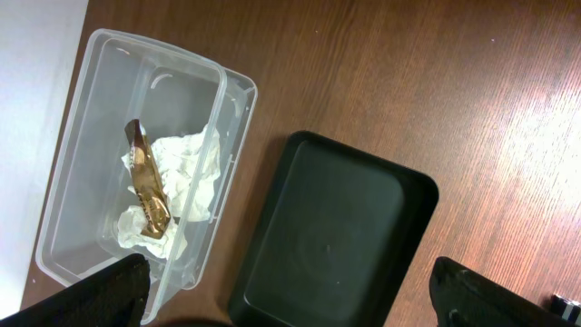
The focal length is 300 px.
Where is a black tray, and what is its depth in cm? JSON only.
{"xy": [349, 205], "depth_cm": 38.3}
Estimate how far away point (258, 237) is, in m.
0.413
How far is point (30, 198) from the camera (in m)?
0.488
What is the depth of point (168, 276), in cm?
33.6
